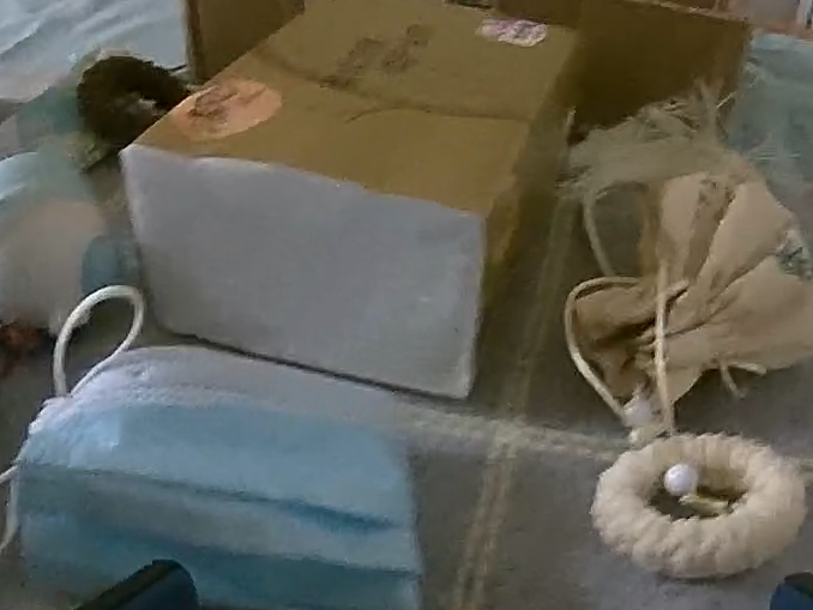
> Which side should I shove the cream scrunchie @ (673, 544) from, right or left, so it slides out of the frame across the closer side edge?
left
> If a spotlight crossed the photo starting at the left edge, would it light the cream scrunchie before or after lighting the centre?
after
